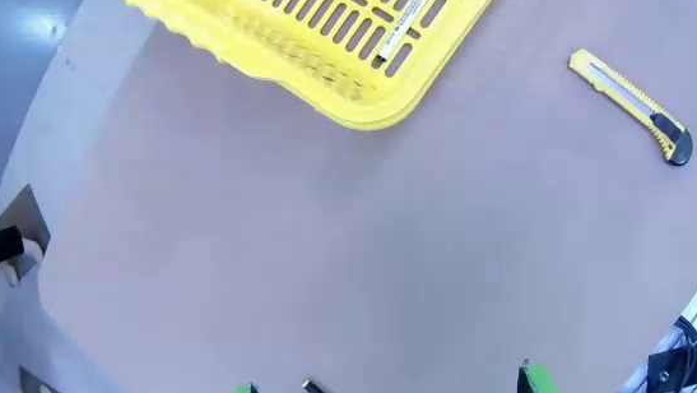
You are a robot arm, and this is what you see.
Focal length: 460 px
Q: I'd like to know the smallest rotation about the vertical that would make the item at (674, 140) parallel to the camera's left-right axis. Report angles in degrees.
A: 34 deg
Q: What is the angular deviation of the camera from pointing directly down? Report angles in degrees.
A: 11 deg
